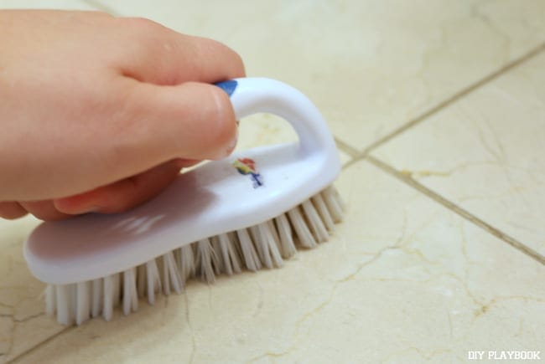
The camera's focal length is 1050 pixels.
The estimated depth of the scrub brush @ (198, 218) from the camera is 424mm.
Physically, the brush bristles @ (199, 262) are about 130mm in length.
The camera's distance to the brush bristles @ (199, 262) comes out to 444mm.
